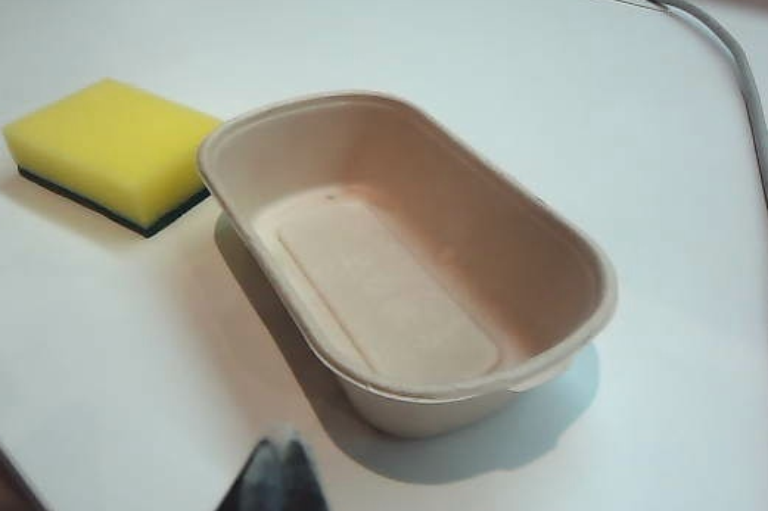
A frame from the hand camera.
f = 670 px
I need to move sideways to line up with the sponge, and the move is 11.1 centimetres left.
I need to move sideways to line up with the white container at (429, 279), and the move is 4.6 centimetres right.
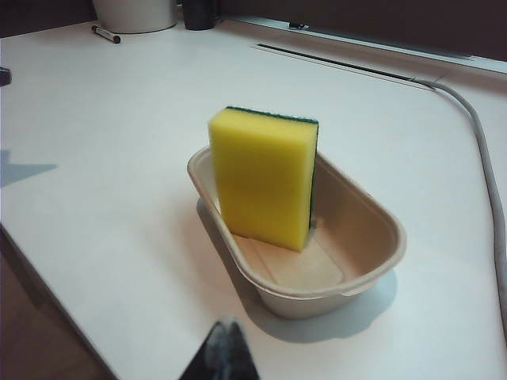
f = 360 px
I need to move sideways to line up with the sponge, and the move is 0.9 centimetres right.
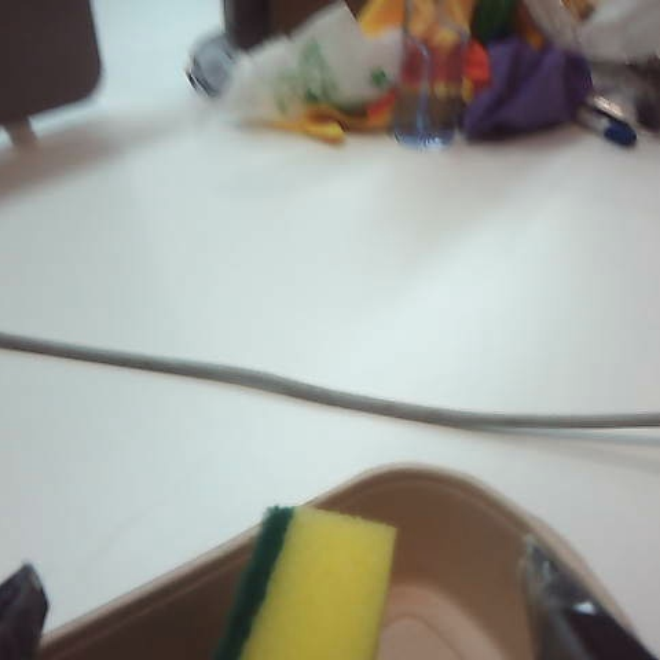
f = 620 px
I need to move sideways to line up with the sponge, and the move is 0.3 centimetres right.
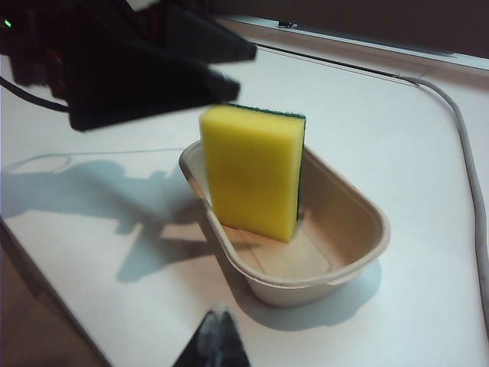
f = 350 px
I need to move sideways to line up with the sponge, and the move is 0.8 centimetres right.
